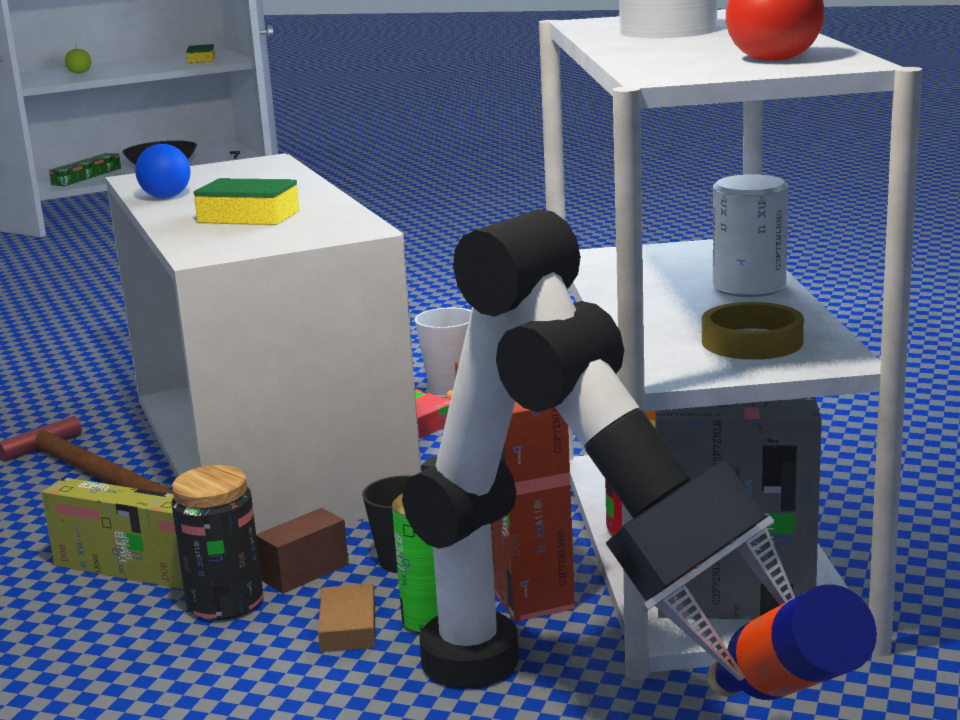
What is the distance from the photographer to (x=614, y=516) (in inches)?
58.73

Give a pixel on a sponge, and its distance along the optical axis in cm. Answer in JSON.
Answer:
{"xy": [246, 201], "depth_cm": 159.9}

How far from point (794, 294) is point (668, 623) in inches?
13.94

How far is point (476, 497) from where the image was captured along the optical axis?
4.037ft

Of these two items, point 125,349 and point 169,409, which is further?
point 125,349

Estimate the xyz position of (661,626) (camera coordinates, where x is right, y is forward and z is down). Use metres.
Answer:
(0.171, 1.334, 0.251)

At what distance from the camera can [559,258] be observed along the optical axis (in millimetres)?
1113

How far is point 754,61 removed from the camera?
47.18 inches

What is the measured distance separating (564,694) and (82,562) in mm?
575

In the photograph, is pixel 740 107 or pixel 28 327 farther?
pixel 740 107

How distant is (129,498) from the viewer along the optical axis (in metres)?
1.49

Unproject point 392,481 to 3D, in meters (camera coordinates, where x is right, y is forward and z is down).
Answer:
(-0.094, 1.522, 0.130)

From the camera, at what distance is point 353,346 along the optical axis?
5.075 ft

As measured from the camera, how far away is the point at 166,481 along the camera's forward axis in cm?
174.2

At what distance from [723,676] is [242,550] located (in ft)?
1.68

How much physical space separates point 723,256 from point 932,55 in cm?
334.2

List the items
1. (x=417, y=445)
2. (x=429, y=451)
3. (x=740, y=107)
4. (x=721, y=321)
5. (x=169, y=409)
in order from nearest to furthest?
(x=721, y=321)
(x=417, y=445)
(x=429, y=451)
(x=169, y=409)
(x=740, y=107)

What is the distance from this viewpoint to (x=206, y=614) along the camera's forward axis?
141.4 cm
